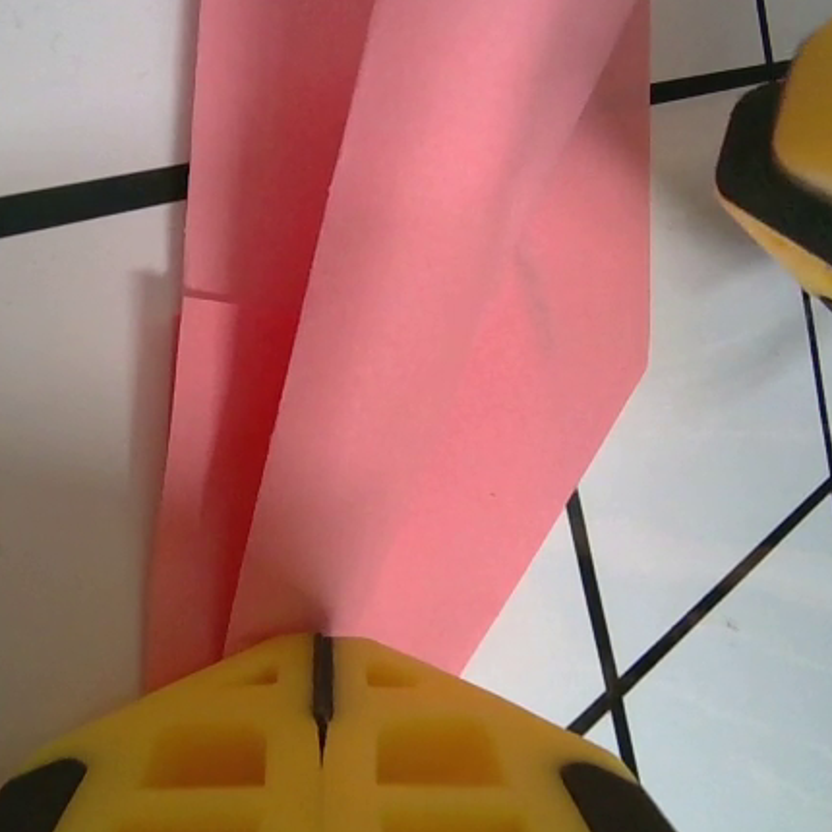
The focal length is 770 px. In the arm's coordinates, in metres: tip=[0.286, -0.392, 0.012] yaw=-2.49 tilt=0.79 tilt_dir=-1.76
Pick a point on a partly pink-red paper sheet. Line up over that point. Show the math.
Partly pink-red paper sheet: at (438, 178)
Spot straight below the gripper: (302, 667)
Error right in the picture ~ 0.005 m
Error up in the picture ~ 0.059 m
Picture right, in the arm's axes = (cos(yaw), sin(yaw)) = (cos(-2.49), sin(-2.49)) = (-0.795, -0.606)
Picture up, in the arm's axes = (-sin(yaw), cos(yaw)) = (0.606, -0.795)
Move = error right * picture right + error up * picture up = 0.005 * (-0.795, -0.606) + 0.059 * (0.606, -0.795) = (0.032, -0.050) m
Goal = tip + move = (0.286, -0.392) + (0.032, -0.050) = (0.318, -0.442) m
Distance to move = sqrt(0.032**2 + (-0.050)**2) = 0.059 m
Lined up before moving (within 0.02 m)? 0.059 >= 0.02, so no
